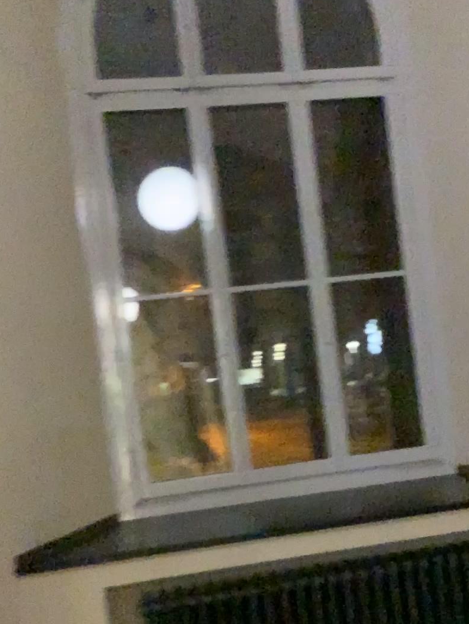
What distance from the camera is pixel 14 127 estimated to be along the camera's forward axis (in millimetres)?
4372

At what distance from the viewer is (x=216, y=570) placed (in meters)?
3.84

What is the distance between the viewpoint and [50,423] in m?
4.29

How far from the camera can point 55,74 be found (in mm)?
4910

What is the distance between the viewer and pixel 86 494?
4.58 metres

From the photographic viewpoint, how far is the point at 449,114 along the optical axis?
199 inches

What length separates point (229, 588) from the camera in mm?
3927

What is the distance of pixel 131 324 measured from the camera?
499cm

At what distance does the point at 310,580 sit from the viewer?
3985 millimetres
